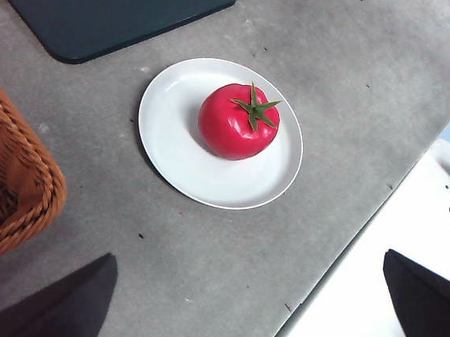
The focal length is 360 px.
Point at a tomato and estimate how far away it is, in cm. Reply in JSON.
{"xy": [238, 118], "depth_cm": 35.9}
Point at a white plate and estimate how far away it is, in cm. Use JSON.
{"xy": [218, 182], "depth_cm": 38.4}
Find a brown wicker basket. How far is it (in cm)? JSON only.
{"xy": [29, 190], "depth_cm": 27.9}
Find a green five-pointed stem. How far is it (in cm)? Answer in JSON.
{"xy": [255, 110], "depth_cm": 36.6}
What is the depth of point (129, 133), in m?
0.372
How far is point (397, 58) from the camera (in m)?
0.601
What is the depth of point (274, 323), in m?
0.350
